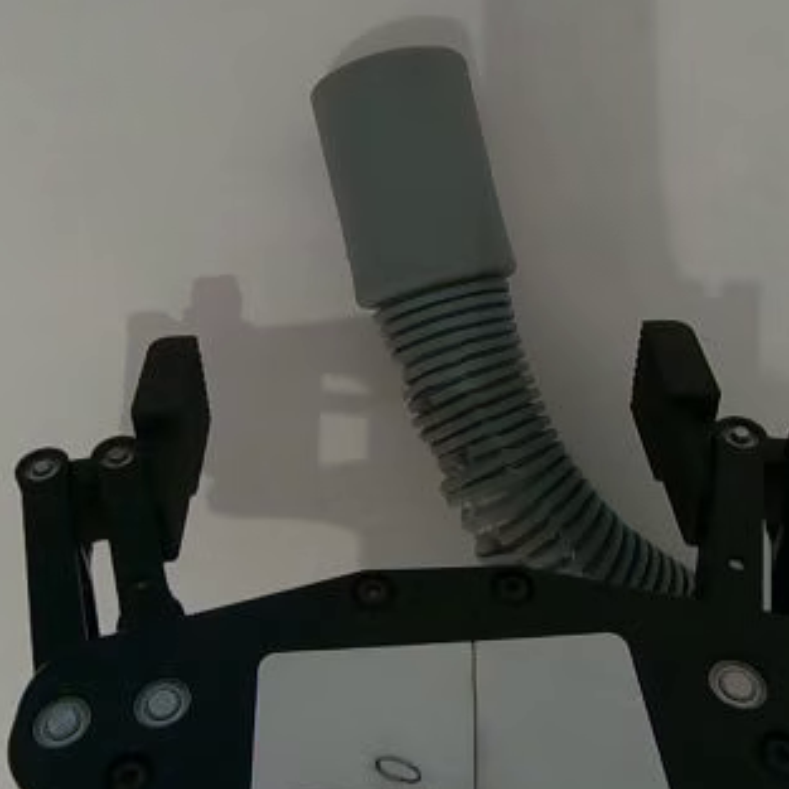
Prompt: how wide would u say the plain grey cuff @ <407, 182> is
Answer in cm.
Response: I'd say 2.4 cm.

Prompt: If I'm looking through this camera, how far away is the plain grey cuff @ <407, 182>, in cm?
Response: 14.5 cm, roughly.

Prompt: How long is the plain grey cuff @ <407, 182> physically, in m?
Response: That's around 0.037 m.

